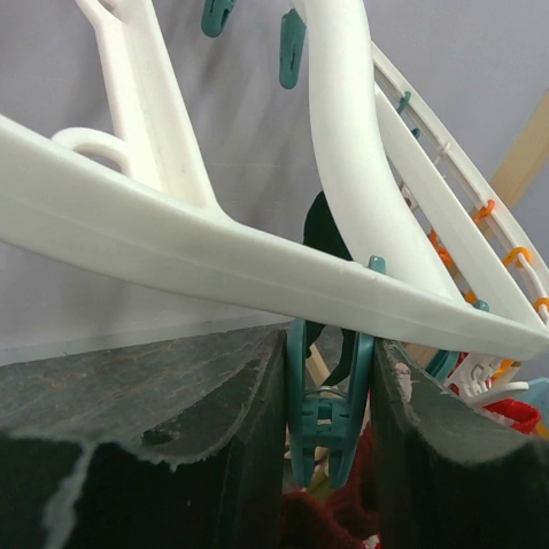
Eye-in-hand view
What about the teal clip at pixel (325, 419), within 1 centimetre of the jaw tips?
No
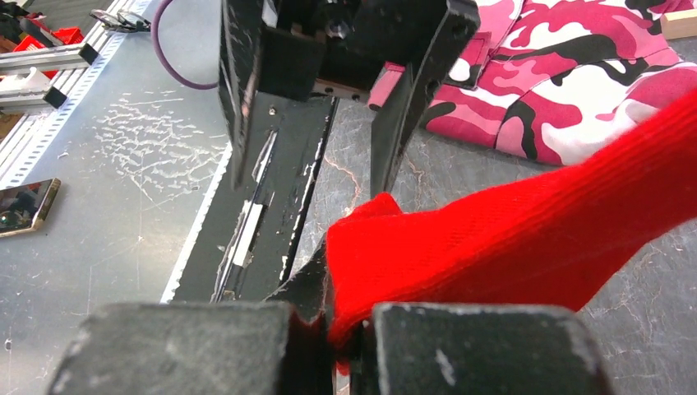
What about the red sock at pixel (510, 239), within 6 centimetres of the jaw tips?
No
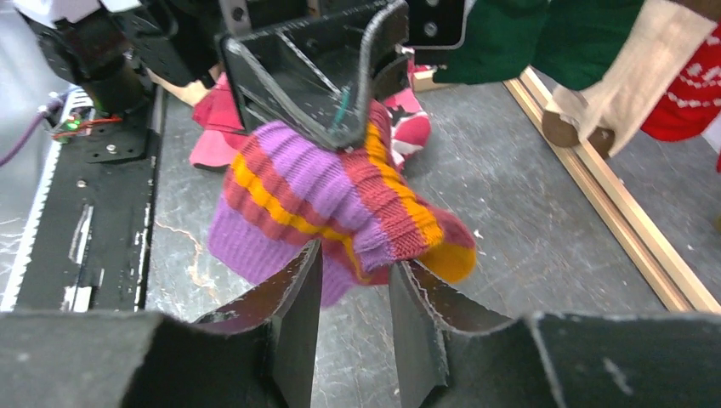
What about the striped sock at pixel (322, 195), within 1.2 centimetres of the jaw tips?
No
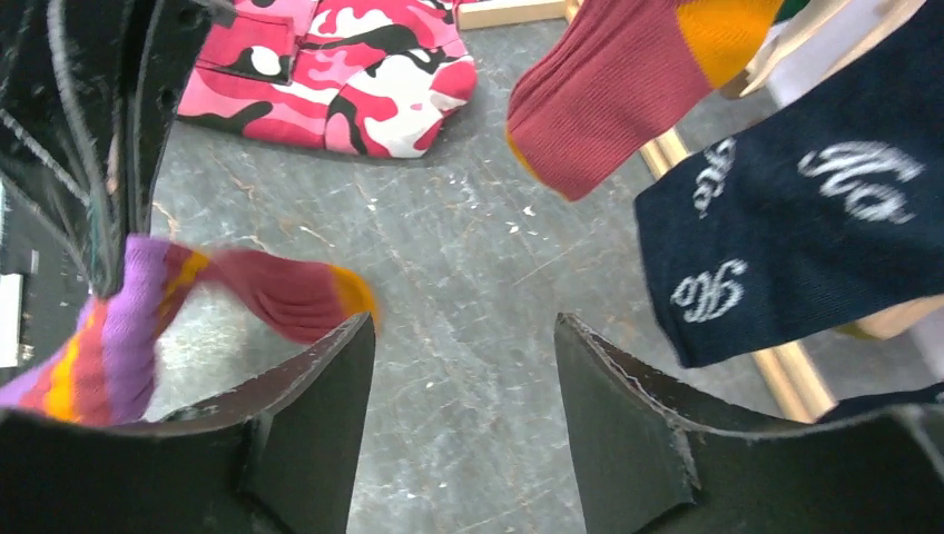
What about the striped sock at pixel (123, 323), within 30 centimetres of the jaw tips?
Yes
